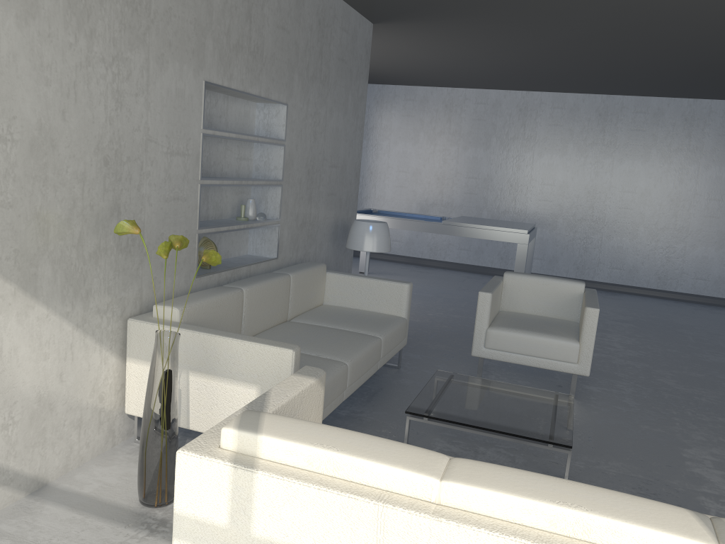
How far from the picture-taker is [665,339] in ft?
19.1

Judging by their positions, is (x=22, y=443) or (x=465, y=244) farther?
(x=465, y=244)

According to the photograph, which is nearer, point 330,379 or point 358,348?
point 330,379

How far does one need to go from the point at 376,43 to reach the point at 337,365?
157 inches

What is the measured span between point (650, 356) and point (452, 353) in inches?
68.3

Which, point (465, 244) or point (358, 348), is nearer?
point (358, 348)

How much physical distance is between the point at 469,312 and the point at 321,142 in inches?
100

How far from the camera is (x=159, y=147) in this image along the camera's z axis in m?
2.82

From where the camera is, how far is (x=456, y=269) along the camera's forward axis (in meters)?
8.88

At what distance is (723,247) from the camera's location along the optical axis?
306 inches

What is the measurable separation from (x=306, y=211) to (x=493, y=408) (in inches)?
79.1

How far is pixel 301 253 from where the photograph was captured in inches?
176

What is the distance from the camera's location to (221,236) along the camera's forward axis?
12.6ft

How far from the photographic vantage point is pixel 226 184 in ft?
11.1

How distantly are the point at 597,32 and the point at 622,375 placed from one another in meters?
2.61

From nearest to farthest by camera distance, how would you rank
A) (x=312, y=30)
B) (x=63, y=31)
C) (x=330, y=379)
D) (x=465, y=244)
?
(x=63, y=31), (x=330, y=379), (x=312, y=30), (x=465, y=244)

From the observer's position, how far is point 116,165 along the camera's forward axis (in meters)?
2.58

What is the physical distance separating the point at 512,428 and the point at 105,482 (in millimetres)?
1776

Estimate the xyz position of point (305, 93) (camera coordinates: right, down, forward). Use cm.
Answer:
(-38, -119, 417)

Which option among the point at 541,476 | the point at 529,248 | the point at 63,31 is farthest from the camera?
the point at 529,248

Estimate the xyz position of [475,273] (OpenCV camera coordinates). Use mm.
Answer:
(1582, 15, 8797)

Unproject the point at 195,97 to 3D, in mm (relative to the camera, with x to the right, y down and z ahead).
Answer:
(-804, -841, 3026)

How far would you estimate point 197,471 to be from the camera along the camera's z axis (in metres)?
1.55
